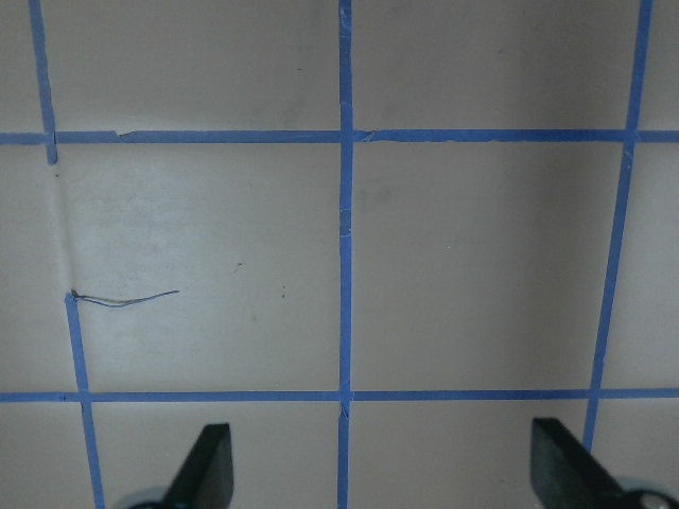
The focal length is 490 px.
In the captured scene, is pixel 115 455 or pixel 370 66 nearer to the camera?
pixel 370 66

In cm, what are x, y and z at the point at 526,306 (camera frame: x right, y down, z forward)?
(16.9, 4.8, 45.1)

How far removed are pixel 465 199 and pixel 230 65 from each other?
0.224 metres

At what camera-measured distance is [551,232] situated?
435mm

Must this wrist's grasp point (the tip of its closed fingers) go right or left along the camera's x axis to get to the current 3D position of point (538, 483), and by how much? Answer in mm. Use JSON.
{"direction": "right", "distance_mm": 44}

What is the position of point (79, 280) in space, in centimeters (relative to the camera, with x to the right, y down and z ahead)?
(-23.4, 2.3, 43.9)

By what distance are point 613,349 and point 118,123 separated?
48.5 cm

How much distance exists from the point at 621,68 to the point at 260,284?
13.90 inches

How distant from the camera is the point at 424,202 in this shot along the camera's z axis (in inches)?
16.79

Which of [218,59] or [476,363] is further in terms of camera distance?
[476,363]

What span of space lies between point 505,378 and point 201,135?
1.156 ft

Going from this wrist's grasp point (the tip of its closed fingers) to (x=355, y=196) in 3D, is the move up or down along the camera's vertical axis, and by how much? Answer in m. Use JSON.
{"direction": "up", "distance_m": 0.107}

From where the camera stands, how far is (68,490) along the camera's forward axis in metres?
0.493

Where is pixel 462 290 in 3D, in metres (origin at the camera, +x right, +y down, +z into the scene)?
(0.109, 0.032, 0.446)

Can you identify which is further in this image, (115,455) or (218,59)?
(115,455)

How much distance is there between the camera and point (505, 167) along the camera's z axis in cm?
42.0

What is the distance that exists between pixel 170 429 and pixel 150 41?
13.78 inches

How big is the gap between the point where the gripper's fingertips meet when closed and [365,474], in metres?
0.369

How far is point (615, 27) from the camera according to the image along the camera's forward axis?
1.292ft

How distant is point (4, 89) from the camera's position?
15.72 inches

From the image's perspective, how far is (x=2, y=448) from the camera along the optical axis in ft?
1.574

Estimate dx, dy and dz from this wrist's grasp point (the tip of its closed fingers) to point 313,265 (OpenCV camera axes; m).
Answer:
(-0.037, -0.048, 0.279)

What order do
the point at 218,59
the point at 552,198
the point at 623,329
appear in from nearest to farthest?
the point at 218,59
the point at 552,198
the point at 623,329

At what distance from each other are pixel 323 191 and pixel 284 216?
0.040 metres

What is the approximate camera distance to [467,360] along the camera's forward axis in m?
0.463

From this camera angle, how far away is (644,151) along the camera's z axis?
0.418m

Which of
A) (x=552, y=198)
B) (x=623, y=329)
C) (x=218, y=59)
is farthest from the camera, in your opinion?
(x=623, y=329)
